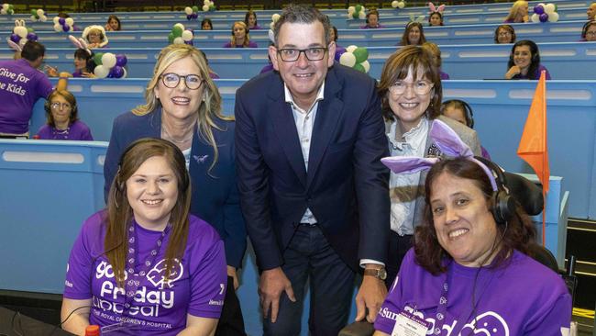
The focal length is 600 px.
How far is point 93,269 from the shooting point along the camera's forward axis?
6.17 feet

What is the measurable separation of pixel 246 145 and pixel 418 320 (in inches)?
31.9

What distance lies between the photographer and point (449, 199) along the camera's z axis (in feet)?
5.10

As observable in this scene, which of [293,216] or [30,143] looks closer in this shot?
[293,216]

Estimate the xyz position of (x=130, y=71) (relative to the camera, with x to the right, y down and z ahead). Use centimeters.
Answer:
(-199, -115, 714)

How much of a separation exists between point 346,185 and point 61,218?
5.42ft

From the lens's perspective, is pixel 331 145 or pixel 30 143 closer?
pixel 331 145

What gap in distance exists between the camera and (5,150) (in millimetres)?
3033

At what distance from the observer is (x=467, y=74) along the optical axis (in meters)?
5.62

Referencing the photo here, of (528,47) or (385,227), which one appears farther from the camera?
(528,47)

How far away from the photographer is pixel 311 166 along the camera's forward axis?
78.5 inches

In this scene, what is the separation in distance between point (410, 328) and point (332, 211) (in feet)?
1.89

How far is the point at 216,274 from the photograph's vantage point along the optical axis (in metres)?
1.91

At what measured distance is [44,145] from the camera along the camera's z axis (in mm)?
2965

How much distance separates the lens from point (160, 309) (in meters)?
1.86

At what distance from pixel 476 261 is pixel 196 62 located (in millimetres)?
1149

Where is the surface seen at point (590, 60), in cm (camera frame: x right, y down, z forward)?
(245, -90, 502)

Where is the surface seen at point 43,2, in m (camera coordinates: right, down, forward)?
(-7.08, -4.61, 16.70)

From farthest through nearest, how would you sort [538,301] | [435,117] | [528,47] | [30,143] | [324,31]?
[528,47]
[30,143]
[435,117]
[324,31]
[538,301]

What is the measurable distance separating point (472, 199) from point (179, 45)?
1.19m

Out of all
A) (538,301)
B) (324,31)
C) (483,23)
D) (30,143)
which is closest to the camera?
(538,301)

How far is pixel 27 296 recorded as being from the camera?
3.13 meters

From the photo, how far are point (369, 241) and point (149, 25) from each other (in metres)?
10.6
